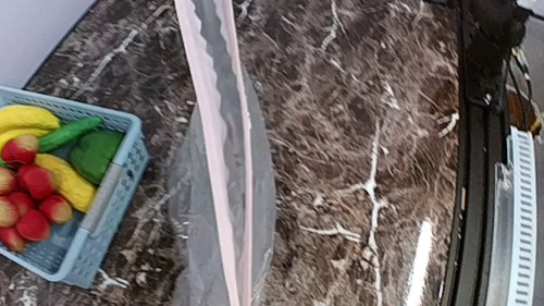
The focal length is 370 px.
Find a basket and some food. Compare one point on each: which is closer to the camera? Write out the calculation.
Basket: at (69, 257), depth ~ 33.5 cm
Food: at (96, 148), depth ~ 42.2 cm
Compare the depths: 33.5 < 42.2
Closer: basket
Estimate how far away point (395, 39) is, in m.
0.564
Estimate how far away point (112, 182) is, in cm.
38.1
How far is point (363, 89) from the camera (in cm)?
51.3
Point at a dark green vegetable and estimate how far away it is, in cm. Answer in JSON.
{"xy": [54, 139], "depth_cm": 45.6}
